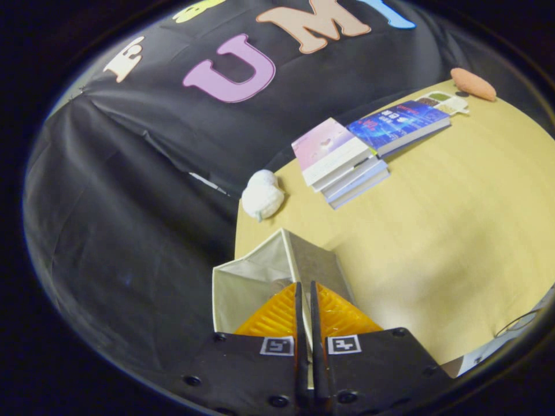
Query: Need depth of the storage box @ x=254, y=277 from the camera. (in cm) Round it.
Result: Somewhere near 39 cm.
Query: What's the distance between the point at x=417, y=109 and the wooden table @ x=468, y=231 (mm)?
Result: Best guess: 438 mm.
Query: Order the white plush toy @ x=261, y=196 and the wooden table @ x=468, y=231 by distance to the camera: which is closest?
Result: The wooden table, it seems.
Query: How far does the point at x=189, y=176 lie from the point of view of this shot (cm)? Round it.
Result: I'd say 86 cm.
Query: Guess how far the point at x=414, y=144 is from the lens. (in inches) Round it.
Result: Roughly 15 in from the viewpoint.
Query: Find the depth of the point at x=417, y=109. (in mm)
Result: Approximately 375 mm.
